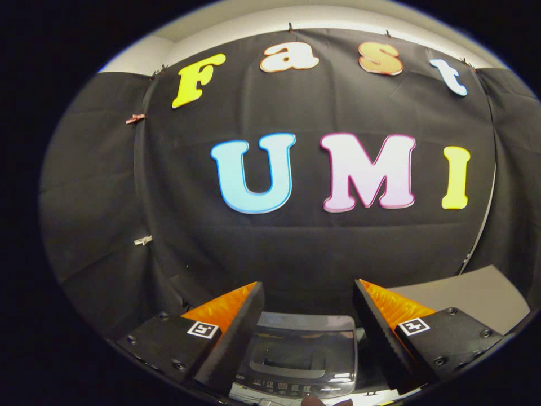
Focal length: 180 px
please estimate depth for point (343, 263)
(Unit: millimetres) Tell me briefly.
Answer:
634mm.
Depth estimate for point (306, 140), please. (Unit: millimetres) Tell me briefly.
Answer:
591mm, roughly.
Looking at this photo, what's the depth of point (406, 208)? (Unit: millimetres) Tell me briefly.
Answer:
Depth: 536mm.
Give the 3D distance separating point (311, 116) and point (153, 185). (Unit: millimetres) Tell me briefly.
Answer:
Around 804mm.
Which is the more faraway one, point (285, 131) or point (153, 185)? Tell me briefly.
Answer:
I think point (153, 185).
